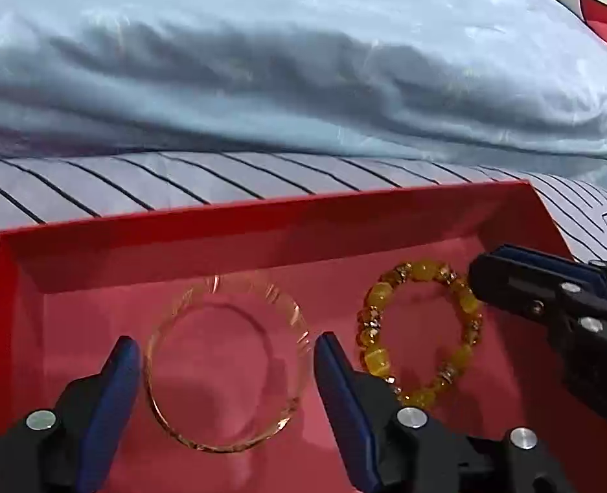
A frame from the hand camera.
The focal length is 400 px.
<question>Find the difference in distance from the camera, the surface at (444, 94) versus the surface at (436, 411).</question>
<answer>around 13.2 cm</answer>
<question>Checking: how far is the surface at (33, 448) from my camera right now?</question>
<answer>around 5.6 cm</answer>
<question>Which has the larger distance to the camera, the surface at (501, 49) or the surface at (472, 402)?</question>
<answer>the surface at (501, 49)</answer>
<question>Work out which of the surface at (300, 448) and the surface at (153, 483) is closer to the camera.</question>
<answer>the surface at (153, 483)</answer>
<question>Say how far the surface at (300, 448) is from the surface at (472, 402).</question>
<answer>around 8.4 cm</answer>
<question>Length of the straight line joining the surface at (501, 49) and the surface at (444, 94)?</question>
<answer>around 11.2 cm</answer>
